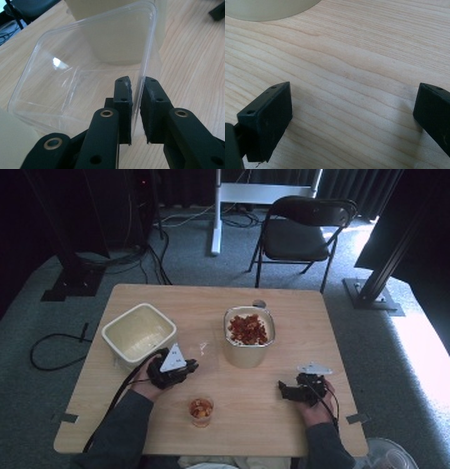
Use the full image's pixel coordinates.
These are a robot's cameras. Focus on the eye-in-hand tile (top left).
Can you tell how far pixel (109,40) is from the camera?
Depth: 21.7 cm.
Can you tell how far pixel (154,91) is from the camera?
Depth: 8.7 cm.
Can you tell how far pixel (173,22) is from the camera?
Depth: 28.6 cm.
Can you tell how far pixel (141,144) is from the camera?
Depth: 17.4 cm.
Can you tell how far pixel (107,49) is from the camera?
Depth: 23.4 cm.
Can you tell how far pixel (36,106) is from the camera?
Depth: 24.5 cm.
